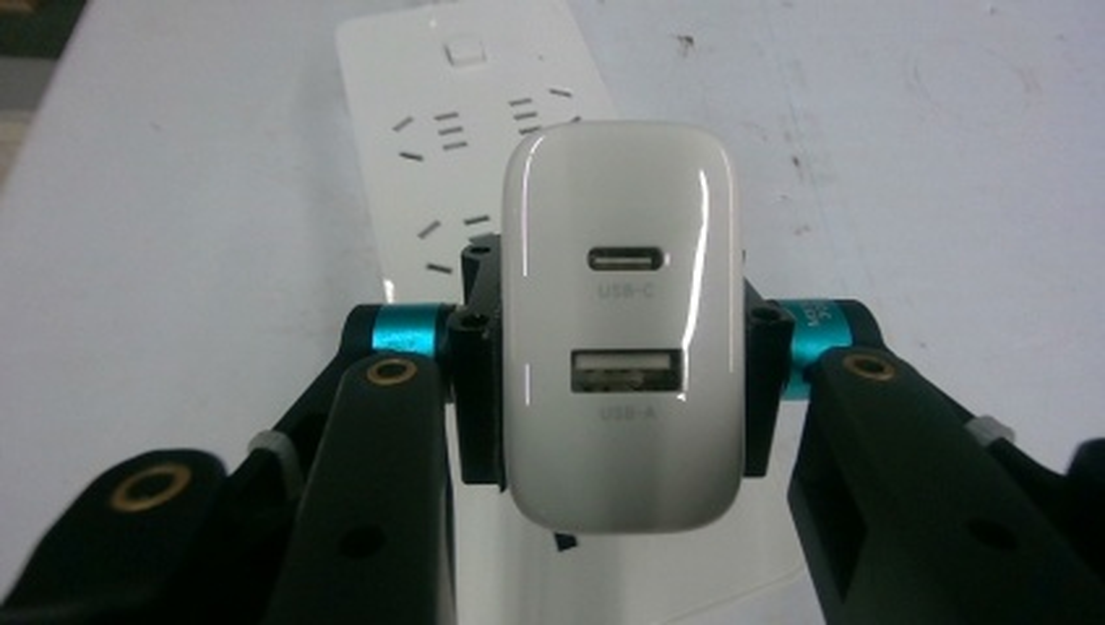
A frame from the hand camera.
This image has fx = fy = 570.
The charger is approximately three centimetres in width.
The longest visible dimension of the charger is six centimetres.
